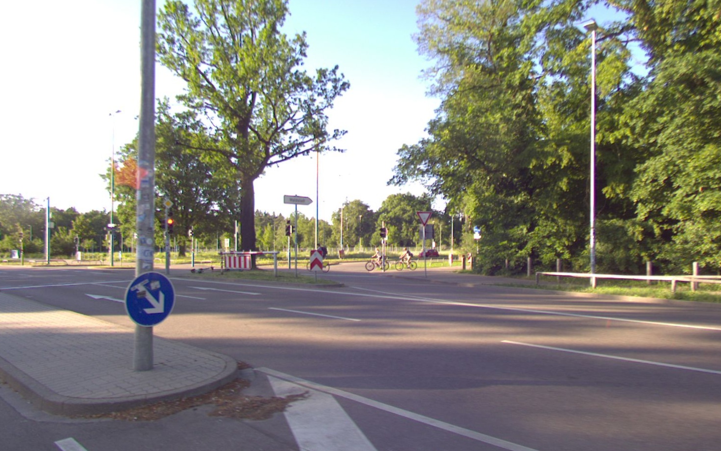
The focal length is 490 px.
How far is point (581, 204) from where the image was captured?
23301mm

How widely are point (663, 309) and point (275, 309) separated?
30.3 feet

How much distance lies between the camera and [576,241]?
2224cm

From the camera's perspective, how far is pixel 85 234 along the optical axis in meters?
76.8

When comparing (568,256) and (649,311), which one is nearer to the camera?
(649,311)

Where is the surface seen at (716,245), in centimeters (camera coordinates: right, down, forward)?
(1276, 69, 1732)

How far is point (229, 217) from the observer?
70283mm

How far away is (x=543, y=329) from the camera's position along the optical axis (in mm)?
8336

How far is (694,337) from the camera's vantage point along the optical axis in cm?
738

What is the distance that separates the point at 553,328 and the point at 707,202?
13233mm

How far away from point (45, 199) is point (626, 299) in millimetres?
48064

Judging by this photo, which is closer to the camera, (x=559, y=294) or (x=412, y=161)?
(x=559, y=294)

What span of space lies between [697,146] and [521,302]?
11.0m

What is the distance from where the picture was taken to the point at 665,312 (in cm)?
1077

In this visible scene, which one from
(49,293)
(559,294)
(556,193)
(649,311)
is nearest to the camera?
(649,311)

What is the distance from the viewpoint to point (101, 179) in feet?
244

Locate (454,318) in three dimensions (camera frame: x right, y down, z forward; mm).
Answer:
(1857, 1801, 9648)

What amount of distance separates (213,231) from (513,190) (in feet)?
175

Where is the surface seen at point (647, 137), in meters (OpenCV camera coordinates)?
(10.71, -3.18, 18.24)

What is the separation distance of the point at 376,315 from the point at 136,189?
66164 millimetres

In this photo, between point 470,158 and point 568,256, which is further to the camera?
point 470,158

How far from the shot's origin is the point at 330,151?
31.6m

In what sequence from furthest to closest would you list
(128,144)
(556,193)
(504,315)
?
(128,144)
(556,193)
(504,315)
